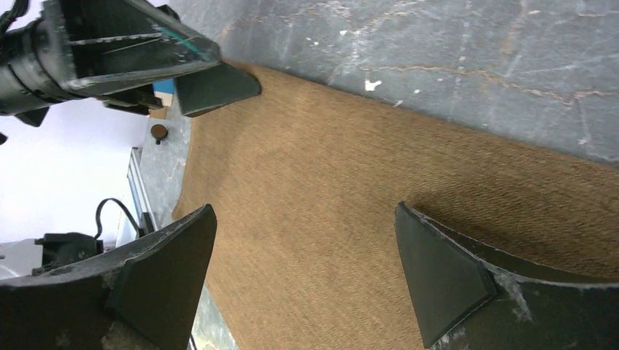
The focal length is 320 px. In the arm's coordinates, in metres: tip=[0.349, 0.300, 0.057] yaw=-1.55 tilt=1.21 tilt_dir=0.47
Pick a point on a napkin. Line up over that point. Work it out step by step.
Napkin: pixel (350, 219)
Going straight down, the gripper lands at: (365, 211)
Error right in the picture ≈ -0.012 m
Error up in the picture ≈ -0.004 m
Picture right, in the arm's axes = (cos(yaw), sin(yaw)) = (cos(-1.55), sin(-1.55)) = (0.021, -1.000)
Picture up, in the arm's axes = (-sin(yaw), cos(yaw)) = (1.000, 0.021)
Move = error right × picture right + error up × picture up = -0.012 × (0.021, -1.000) + (-0.004) × (1.000, 0.021) = (-0.004, 0.012) m
Goal = tip + move = (0.349, 0.300) + (-0.004, 0.012) = (0.345, 0.312) m
Length of the move = √((-0.004)² + 0.012²) = 0.013 m
Lined up before moving (within 0.02 m)? 0.013 < 0.02, so yes
